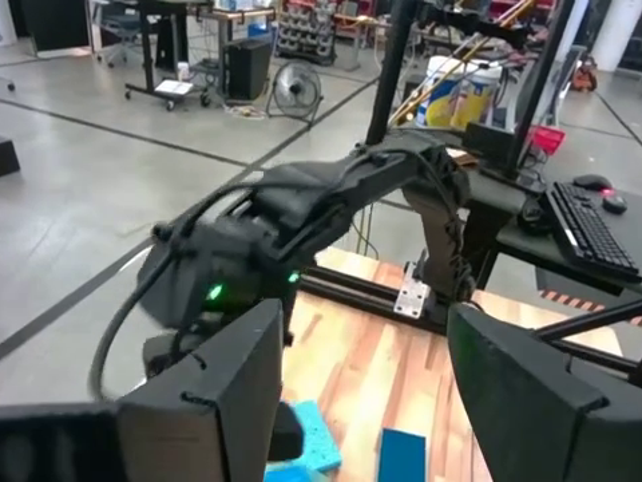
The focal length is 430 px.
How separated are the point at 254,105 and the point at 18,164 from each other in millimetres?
2264

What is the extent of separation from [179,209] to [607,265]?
2.361 meters

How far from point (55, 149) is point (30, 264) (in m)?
1.425

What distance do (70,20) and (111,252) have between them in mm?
4267

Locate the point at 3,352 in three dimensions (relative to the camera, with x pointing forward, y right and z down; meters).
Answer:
(1.693, -1.234, 0.435)

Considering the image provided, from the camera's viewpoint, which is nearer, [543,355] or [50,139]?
[543,355]

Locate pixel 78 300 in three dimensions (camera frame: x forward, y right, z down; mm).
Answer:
(1970, -1096, 270)

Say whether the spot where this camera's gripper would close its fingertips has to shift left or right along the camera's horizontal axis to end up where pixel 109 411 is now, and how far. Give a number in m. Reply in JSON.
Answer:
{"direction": "left", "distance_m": 0.031}

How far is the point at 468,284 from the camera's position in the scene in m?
0.816

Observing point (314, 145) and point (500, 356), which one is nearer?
point (500, 356)

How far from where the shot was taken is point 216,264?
0.303 metres

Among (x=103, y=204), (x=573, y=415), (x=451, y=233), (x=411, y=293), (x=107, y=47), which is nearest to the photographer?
(x=573, y=415)

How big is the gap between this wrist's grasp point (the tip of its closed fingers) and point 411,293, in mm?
790

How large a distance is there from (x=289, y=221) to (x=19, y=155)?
3482 millimetres

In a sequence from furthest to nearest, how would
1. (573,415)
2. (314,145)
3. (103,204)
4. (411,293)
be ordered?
(314,145) > (103,204) > (411,293) > (573,415)

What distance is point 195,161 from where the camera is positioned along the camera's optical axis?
3.312 meters

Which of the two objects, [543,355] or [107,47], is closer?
[543,355]

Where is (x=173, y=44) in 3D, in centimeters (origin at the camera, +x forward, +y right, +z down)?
(440.1, -149.0, -197.6)

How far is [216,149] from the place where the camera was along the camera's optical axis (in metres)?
3.533

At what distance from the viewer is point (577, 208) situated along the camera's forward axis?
3.655ft

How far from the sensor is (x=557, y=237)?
103.9 centimetres

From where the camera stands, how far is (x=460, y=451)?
2.132ft

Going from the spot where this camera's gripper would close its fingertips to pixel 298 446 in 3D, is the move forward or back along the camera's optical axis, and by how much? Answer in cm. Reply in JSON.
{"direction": "forward", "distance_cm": 20.7}

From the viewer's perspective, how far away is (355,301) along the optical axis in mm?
861

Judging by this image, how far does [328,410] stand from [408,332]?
24.8cm

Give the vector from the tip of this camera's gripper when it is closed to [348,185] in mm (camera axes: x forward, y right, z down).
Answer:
(277, 12, -69)

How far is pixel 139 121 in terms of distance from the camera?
384.5 cm
